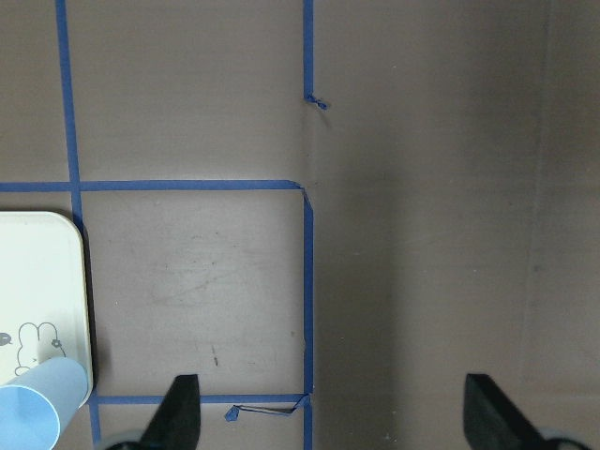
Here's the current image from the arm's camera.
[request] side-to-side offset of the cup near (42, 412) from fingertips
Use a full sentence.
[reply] To line the gripper up with the cup near (42, 412), it needs to move 28.9 cm to the left.
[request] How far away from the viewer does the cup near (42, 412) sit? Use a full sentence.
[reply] The distance between the camera and the cup near (42, 412) comes out to 45.7 cm.
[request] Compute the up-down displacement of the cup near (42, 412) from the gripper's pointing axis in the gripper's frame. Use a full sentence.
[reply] On the wrist cam picture, the cup near (42, 412) is away from where the fingers aim, vertically, by 17.2 cm down.
